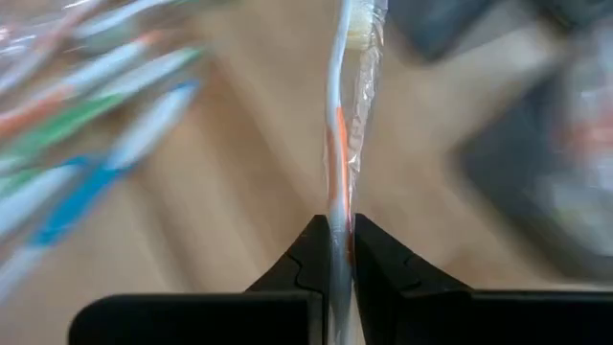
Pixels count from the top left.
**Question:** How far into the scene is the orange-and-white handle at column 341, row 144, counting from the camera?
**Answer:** around 0.118 metres

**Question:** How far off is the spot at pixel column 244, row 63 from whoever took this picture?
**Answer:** around 0.211 metres

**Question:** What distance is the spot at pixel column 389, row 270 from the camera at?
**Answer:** around 0.065 metres

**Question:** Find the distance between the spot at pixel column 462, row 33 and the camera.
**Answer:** around 0.268 metres

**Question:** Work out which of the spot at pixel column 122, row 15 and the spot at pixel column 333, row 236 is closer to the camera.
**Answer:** the spot at pixel column 333, row 236

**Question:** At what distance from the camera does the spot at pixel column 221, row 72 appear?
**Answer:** around 0.205 metres

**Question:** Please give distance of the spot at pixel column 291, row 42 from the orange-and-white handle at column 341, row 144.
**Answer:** around 0.140 metres

